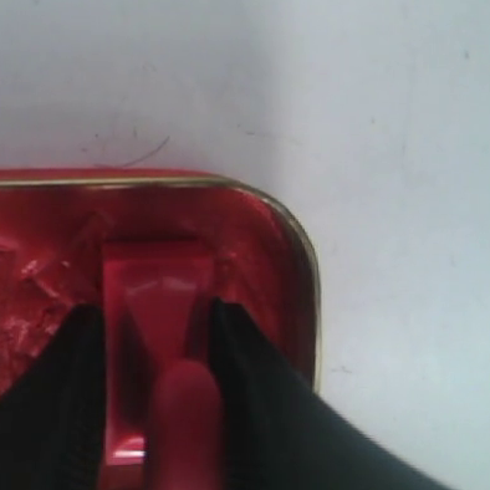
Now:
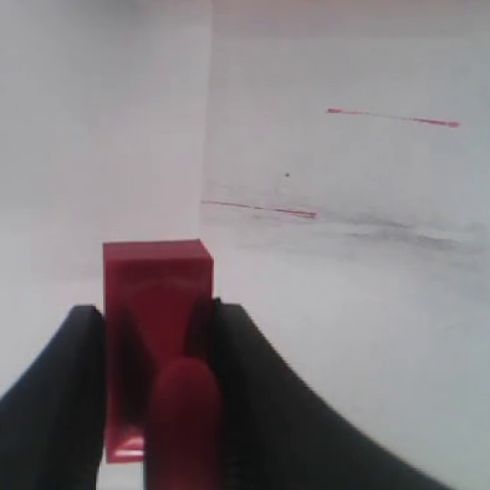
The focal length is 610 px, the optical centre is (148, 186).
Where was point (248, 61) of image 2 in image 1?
out of view
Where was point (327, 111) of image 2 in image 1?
out of view
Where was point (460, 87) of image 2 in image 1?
out of view
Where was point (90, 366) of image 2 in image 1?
on the gripper
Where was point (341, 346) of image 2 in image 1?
out of view
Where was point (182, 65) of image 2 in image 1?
out of view
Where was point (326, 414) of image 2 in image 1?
on the gripper
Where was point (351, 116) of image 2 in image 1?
out of view
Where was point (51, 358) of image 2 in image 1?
on the gripper
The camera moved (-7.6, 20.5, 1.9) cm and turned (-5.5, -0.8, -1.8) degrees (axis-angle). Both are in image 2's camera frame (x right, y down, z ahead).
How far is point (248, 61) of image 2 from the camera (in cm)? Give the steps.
In image 1: out of view, so can't triangulate
Depth by eye ≈ 16.5 cm
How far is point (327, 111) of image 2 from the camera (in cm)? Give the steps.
In image 1: out of view, so can't triangulate
Depth by eye ≈ 17.1 cm
